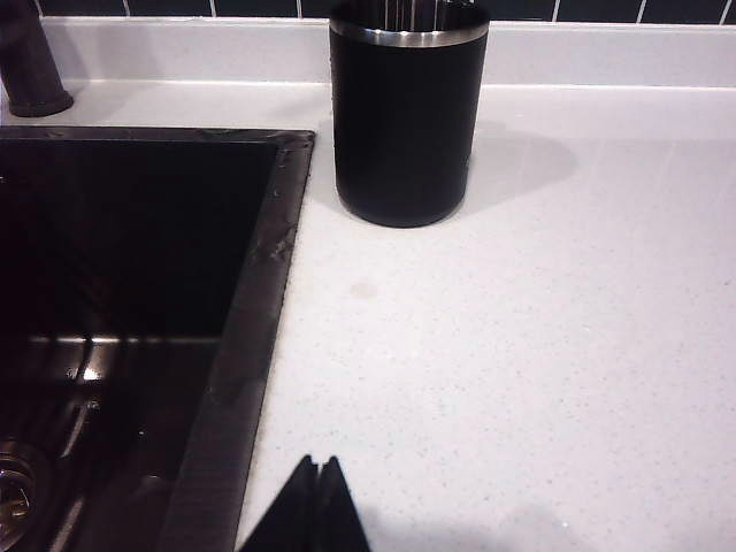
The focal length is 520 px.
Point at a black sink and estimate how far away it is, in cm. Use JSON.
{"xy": [127, 288], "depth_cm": 47.0}
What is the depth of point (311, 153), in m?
0.389
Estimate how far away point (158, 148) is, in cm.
39.3
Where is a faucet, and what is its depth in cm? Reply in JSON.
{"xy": [33, 69], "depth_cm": 41.8}
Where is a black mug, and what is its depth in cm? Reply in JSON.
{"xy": [404, 108], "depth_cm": 26.9}
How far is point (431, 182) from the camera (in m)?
0.299
